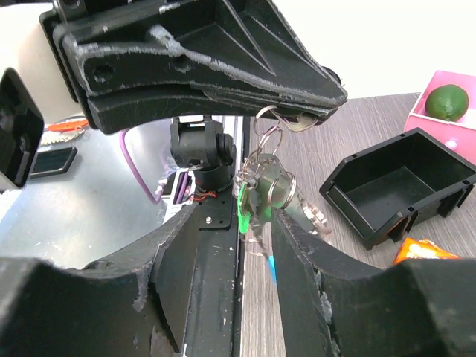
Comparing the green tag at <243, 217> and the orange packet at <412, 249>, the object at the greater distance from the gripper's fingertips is the orange packet.
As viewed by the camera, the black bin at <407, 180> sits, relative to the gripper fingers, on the right.
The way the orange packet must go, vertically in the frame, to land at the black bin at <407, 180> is up.
